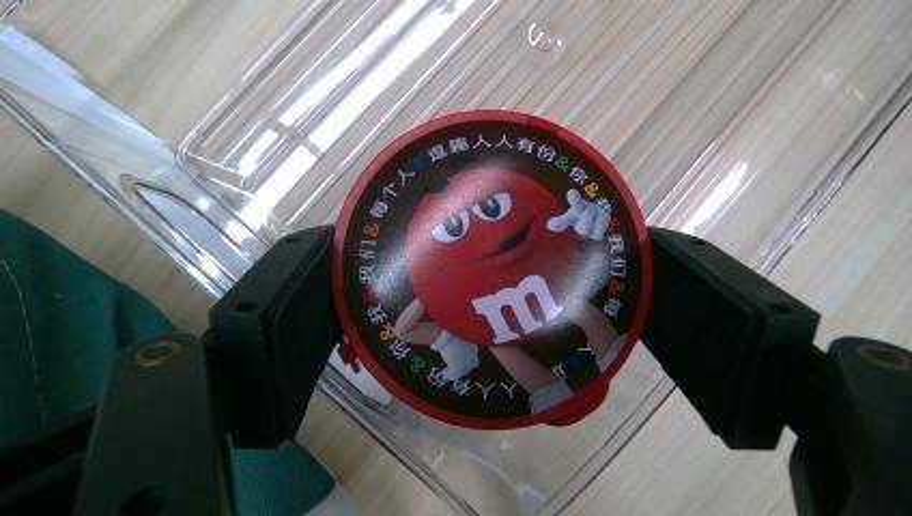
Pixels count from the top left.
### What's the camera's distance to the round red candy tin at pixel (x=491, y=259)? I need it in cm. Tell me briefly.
The depth is 9.0 cm.

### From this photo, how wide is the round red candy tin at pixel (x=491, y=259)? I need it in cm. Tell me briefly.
About 6.3 cm, judging by the image.

